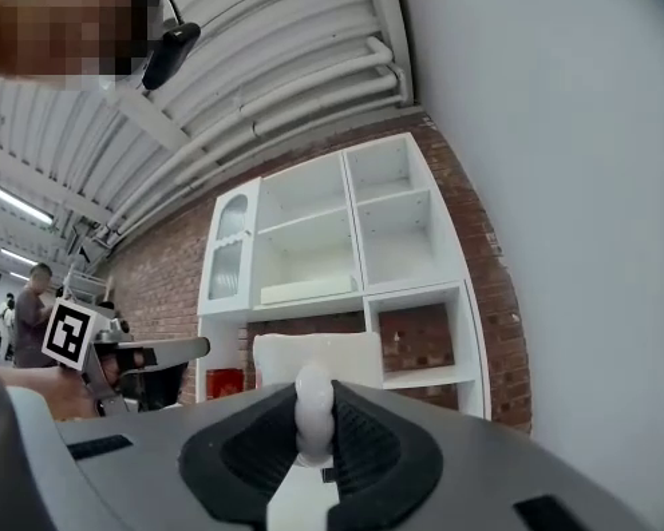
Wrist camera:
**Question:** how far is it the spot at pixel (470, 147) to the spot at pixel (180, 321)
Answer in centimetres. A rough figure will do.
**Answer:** 210

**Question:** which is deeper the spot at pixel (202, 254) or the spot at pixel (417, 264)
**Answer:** spot at pixel (202, 254)

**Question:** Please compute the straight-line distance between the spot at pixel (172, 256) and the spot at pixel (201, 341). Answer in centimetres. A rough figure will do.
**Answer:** 189

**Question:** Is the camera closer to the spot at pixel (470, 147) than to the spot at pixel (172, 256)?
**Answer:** Yes

